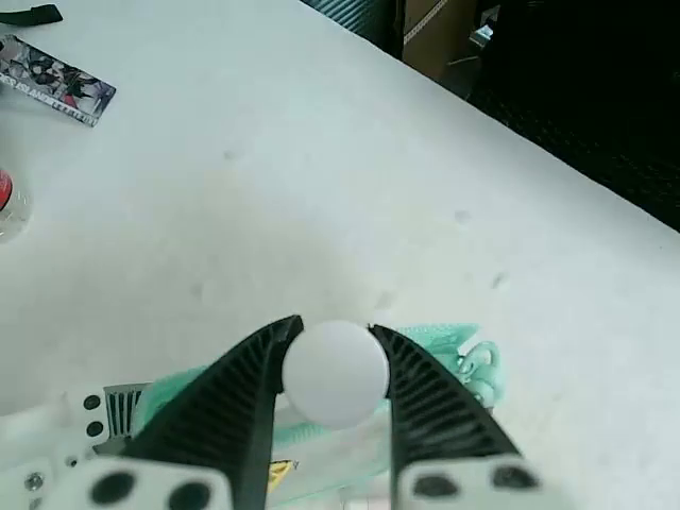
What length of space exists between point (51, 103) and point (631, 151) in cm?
61.6

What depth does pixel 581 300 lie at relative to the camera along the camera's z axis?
411mm

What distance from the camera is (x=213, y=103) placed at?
474 mm

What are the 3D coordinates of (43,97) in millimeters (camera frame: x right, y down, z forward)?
(-278, -143, 433)

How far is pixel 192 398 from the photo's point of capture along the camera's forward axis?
0.10m

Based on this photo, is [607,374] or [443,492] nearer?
[443,492]

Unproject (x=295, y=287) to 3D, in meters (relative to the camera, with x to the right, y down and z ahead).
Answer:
(-0.046, 0.027, 0.399)

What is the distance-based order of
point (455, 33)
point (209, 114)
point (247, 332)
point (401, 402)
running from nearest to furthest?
point (401, 402) < point (247, 332) < point (209, 114) < point (455, 33)

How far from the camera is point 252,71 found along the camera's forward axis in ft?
1.62

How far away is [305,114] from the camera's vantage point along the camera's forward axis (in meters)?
0.48

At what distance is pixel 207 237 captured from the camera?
0.41 m

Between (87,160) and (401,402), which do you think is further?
(87,160)

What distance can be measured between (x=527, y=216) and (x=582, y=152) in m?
0.22

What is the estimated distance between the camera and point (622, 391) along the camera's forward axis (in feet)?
1.25

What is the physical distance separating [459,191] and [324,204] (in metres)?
0.13

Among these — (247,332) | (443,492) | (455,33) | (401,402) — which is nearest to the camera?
(443,492)

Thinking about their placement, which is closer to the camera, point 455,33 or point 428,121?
point 428,121

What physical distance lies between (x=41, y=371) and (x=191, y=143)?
228 mm

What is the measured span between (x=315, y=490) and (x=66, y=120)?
0.40 meters

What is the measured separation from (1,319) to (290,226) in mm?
235

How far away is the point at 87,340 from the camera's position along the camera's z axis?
368 mm

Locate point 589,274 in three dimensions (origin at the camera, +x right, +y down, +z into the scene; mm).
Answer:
(208, 17, 421)

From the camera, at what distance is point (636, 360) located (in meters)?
0.39
